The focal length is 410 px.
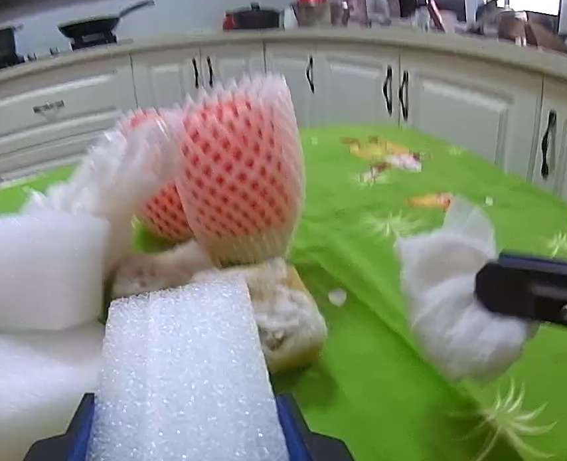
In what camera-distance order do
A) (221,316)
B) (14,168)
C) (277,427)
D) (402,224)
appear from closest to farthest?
(277,427)
(221,316)
(402,224)
(14,168)

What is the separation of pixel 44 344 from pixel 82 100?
5.399 feet

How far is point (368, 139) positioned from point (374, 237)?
12.94 inches

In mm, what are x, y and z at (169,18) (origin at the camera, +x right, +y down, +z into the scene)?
(-545, -1188, 1986)

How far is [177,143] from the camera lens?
212mm

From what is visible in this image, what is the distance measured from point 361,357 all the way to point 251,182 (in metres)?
0.110

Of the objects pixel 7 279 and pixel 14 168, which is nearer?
pixel 7 279

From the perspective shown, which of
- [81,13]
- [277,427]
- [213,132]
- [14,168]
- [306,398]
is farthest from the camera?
[81,13]

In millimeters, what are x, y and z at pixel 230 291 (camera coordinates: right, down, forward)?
(-19, 22, 144)

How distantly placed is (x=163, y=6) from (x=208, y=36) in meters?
0.611

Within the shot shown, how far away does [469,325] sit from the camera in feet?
0.436

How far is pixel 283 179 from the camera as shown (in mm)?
236

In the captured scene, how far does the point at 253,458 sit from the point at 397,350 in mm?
143

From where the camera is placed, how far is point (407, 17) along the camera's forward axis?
1697 millimetres

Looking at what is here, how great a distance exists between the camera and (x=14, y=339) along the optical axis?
0.138 metres

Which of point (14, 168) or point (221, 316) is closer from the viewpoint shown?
point (221, 316)

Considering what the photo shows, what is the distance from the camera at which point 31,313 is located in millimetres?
144

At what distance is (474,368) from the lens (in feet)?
0.423

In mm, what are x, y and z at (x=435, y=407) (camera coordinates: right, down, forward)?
(78, 81, 178)

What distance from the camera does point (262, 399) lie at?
105mm

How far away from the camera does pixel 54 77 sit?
141.2 cm

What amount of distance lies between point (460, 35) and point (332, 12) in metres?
0.654

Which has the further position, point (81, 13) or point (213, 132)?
point (81, 13)
